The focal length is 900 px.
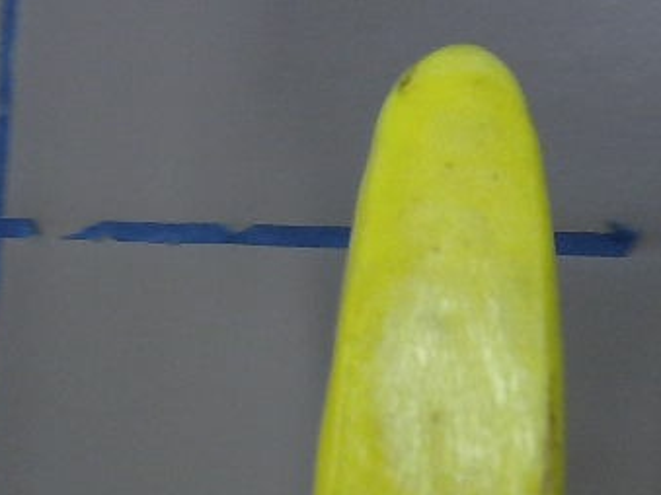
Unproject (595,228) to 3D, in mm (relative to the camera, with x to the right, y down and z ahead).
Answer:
(112, -8, 383)

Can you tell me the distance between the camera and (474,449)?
0.423ft

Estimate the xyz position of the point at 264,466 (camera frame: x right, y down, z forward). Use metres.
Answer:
(-0.030, 0.100, 0.406)

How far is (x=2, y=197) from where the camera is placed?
0.46 meters

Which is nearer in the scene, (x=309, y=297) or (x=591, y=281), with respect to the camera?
(x=591, y=281)

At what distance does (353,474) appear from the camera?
0.13m

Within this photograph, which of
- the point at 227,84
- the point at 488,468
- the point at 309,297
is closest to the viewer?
the point at 488,468

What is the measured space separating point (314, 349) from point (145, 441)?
3.71 inches

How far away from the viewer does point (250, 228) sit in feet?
1.39

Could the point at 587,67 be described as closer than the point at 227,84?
Yes

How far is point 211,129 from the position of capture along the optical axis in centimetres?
43.7

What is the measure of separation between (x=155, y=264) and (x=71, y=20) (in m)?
0.14

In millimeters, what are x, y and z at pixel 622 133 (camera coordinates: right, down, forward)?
(123, -48, 385)

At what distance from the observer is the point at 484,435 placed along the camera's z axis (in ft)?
0.43

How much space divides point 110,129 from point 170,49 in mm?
49

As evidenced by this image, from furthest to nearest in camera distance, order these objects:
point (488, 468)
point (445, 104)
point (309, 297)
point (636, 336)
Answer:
point (309, 297) > point (636, 336) > point (445, 104) > point (488, 468)

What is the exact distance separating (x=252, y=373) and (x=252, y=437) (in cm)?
3.0

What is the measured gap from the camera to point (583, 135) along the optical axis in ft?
1.28

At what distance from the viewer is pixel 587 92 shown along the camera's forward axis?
39.2 centimetres

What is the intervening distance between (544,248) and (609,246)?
9.63 inches

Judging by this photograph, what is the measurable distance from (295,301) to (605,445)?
0.15 metres

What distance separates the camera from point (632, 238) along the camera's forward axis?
1.240 ft
